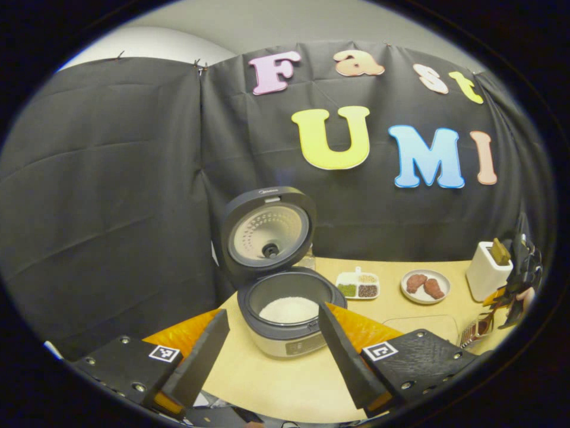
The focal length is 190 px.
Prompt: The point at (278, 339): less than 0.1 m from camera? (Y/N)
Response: N

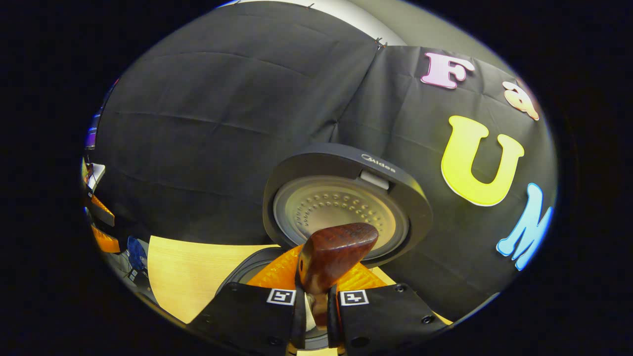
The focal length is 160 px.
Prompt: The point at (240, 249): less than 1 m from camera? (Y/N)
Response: Y

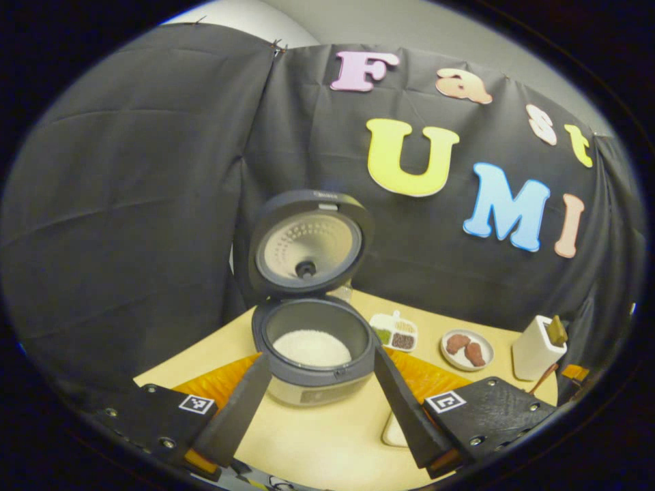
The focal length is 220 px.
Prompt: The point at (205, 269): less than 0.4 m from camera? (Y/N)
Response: N

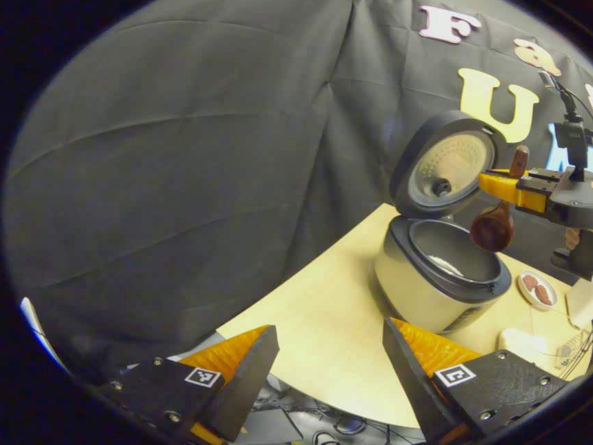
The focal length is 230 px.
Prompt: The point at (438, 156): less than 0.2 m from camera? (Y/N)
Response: N

